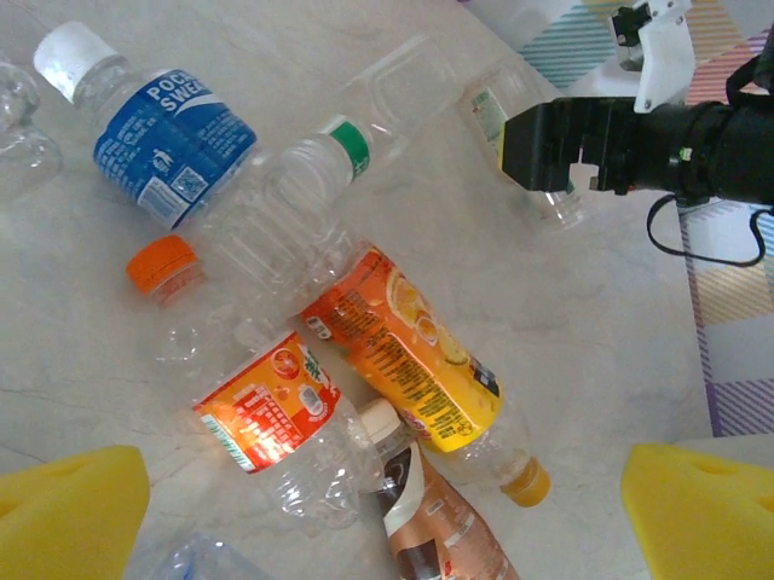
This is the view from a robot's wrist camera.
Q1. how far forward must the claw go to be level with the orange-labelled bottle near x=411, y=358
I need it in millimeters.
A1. 147 mm

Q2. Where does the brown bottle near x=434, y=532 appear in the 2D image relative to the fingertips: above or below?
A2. Below

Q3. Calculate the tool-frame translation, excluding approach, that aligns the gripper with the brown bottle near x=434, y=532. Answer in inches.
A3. Right 1.1 in; down 6.0 in

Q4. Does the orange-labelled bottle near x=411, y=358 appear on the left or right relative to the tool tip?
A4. Right

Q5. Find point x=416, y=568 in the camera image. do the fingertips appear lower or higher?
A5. Higher

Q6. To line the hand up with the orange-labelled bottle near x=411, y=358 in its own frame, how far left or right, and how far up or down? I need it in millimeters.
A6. Right 17 mm; down 73 mm

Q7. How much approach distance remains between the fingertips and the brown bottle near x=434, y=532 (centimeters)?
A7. 10.1 cm

